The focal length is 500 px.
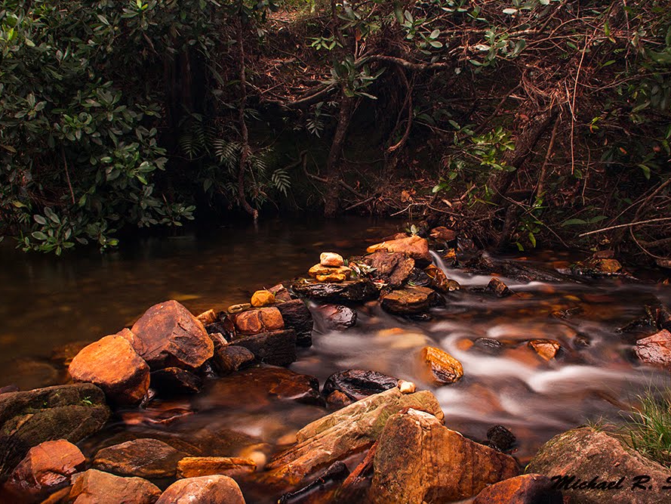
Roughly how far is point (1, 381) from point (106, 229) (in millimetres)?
3126

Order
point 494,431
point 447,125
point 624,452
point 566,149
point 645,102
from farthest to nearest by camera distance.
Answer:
point 447,125 → point 566,149 → point 645,102 → point 494,431 → point 624,452

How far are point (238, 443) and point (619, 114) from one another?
190 inches

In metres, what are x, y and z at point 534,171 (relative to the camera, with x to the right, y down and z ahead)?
(2.46, -0.99, 6.19)

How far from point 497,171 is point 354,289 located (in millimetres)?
2214

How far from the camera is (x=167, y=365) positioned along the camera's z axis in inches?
125

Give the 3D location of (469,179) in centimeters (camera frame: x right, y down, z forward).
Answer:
(179, -97, 669)

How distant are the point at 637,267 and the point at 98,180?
5.61 meters

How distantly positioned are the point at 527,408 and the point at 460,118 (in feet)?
17.1

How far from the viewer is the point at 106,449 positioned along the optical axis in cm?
242

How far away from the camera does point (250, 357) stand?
3444 millimetres

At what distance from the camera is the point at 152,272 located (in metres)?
5.07

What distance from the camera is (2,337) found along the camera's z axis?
3.66 m

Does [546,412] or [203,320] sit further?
[203,320]

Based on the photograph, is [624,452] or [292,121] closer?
[624,452]

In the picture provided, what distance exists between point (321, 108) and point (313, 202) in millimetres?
1410

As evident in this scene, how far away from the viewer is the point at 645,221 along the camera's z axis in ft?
13.5

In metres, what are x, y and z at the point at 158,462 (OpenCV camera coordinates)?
(-0.84, 0.99, 2.39)

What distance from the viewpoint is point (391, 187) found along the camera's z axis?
7.43 metres

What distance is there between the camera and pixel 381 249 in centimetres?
524

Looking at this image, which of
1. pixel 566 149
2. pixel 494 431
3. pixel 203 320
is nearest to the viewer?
pixel 494 431

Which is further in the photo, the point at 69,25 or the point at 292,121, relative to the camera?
the point at 292,121

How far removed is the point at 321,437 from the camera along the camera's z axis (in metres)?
2.51
